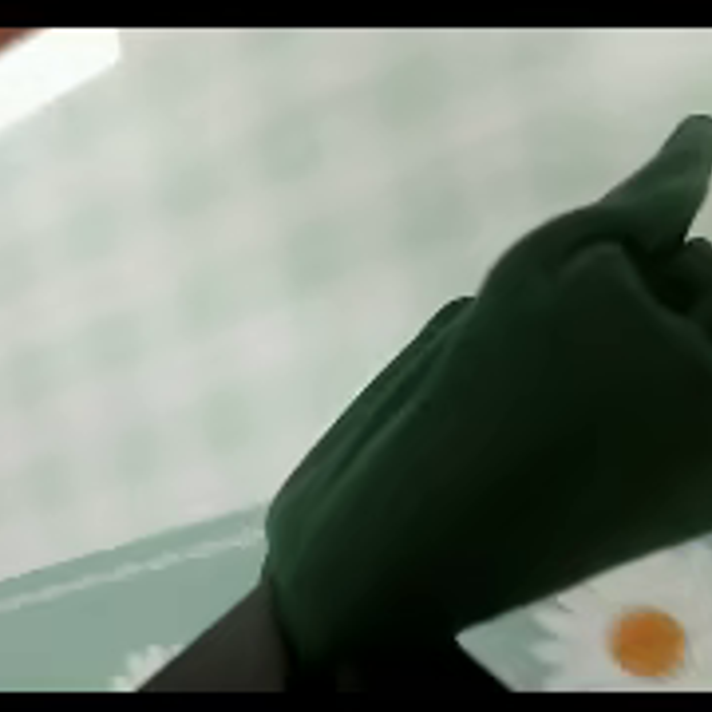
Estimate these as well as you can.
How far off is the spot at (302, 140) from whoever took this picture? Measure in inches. 23.2 inches or so.
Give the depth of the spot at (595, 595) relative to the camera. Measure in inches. 20.1 inches or so.
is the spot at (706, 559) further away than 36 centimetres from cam Yes
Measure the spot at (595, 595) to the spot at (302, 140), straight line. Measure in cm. Estimated: 33.0 centimetres.
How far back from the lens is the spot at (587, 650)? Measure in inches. It's about 20.1 inches away.
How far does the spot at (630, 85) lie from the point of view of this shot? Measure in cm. 51.2 centimetres or so.
